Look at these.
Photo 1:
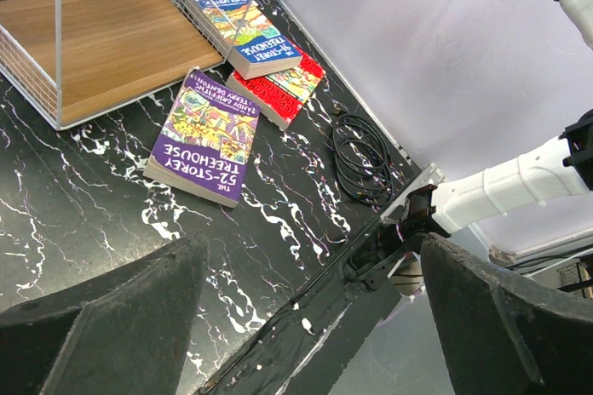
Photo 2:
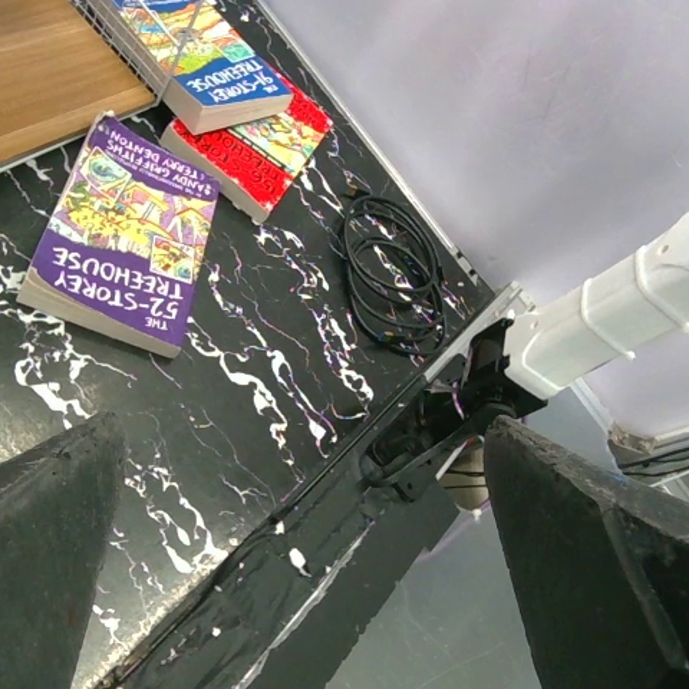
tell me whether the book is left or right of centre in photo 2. left
